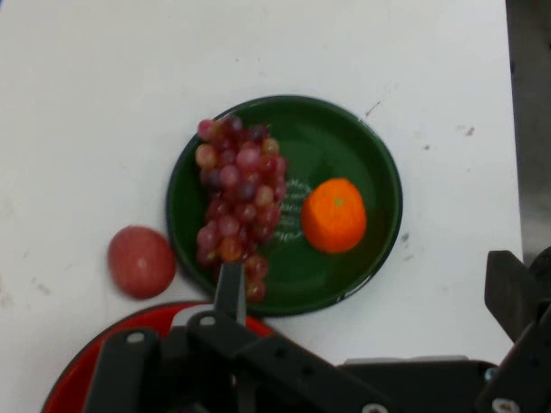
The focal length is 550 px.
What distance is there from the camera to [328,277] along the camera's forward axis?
484mm

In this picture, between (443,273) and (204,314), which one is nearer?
(204,314)

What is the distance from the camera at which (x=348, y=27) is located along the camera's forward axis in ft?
1.970

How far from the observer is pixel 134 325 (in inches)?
17.83

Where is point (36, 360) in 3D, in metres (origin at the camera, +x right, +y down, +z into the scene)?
(-0.204, 0.132, 0.473)

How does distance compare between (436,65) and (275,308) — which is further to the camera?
(436,65)

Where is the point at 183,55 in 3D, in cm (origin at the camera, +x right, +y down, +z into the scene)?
(-9.9, -16.4, 59.6)

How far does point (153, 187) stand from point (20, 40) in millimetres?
248

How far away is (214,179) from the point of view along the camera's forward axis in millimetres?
492

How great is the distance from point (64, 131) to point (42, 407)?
270 millimetres

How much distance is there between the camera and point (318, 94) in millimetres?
568

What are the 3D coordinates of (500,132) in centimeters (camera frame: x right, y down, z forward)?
(22.0, -7.2, 54.0)

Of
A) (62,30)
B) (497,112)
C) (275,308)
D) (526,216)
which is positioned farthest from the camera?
(526,216)

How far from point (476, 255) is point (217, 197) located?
23.6cm

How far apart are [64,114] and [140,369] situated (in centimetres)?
51.5

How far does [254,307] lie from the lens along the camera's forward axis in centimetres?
45.6

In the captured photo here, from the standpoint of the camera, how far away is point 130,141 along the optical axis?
557 mm

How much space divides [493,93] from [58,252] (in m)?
0.451

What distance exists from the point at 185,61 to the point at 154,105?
0.206 ft

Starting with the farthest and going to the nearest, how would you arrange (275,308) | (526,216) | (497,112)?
(526,216)
(497,112)
(275,308)

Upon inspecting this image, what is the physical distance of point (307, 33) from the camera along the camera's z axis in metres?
0.600

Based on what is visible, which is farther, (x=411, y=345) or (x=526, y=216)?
(x=526, y=216)

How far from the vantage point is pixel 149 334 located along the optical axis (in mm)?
128
